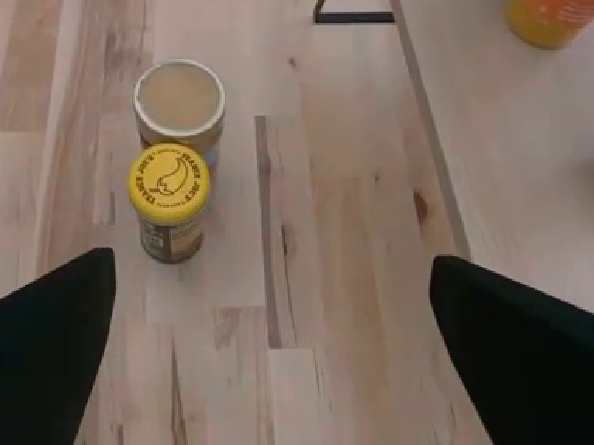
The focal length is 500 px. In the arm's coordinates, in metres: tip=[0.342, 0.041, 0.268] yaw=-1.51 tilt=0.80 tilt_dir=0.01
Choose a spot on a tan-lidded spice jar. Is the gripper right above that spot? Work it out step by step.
Tan-lidded spice jar: pixel (180, 98)
Spot straight below the gripper: (226, 378)
Gap right in the picture ≈ -0.034 m
Gap up in the picture ≈ 0.158 m
Picture right, in the arm's axes = (cos(yaw), sin(yaw)) = (cos(-1.51), sin(-1.51)) = (0.061, -0.998)
Picture up, in the arm's axes = (-sin(yaw), cos(yaw)) = (0.998, 0.061)
Move = gap right × picture right + gap up × picture up = -0.034 × (0.061, -0.998) + 0.158 × (0.998, 0.061) = (0.156, 0.044) m
Target = tip + move = (0.342, 0.041) + (0.156, 0.044) = (0.498, 0.085) m
Distance to move = √(0.156² + 0.044²) = 0.162 m
Lined up (within 0.02 m)? 0.162 ≥ 0.02, so no
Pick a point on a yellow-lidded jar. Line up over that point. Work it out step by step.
Yellow-lidded jar: pixel (169, 183)
Spot straight below the gripper: (226, 378)
Gap right in the picture ≈ -0.038 m
Gap up in the picture ≈ 0.098 m
Picture right, in the arm's axes = (cos(yaw), sin(yaw)) = (cos(-1.51), sin(-1.51)) = (0.061, -0.998)
Picture up, in the arm's axes = (-sin(yaw), cos(yaw)) = (0.998, 0.061)
Move = gap right × picture right + gap up × picture up = -0.038 × (0.061, -0.998) + 0.098 × (0.998, 0.061) = (0.095, 0.044) m
Target = tip + move = (0.342, 0.041) + (0.095, 0.044) = (0.437, 0.085) m
Distance to move = √(0.095² + 0.044²) = 0.105 m
Lined up before moving (within 0.02 m)? 0.105 ≥ 0.02, so no
